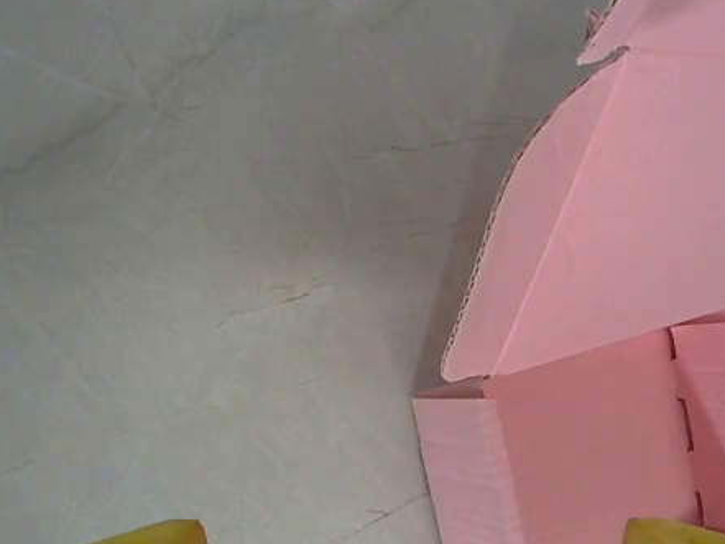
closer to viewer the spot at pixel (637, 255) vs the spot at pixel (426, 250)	The spot at pixel (637, 255)
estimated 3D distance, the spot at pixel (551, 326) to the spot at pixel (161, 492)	125 mm
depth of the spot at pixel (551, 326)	194 mm
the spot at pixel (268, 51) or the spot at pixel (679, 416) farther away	The spot at pixel (679, 416)
